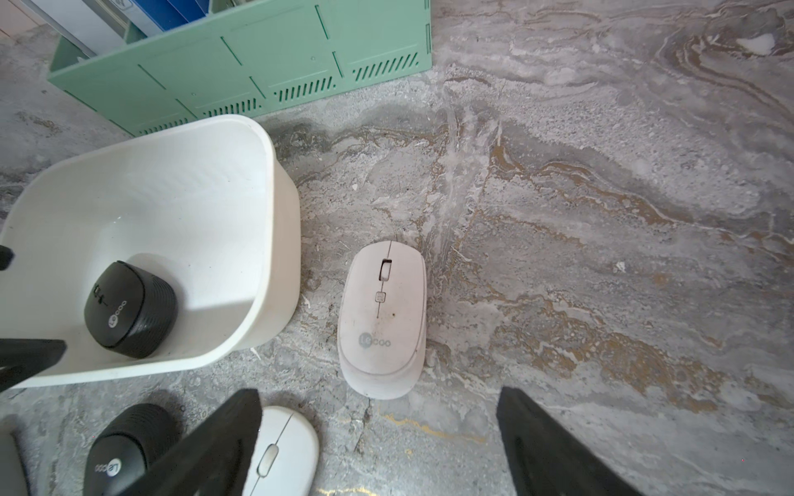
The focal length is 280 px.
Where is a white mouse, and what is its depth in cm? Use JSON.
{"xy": [381, 339], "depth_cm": 17.4}
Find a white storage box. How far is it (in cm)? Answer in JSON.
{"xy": [180, 202], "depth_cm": 28.2}
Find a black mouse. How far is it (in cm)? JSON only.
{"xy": [139, 436], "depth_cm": 19.5}
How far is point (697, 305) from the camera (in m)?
0.17
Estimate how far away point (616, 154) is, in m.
0.20
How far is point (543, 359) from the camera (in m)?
0.18
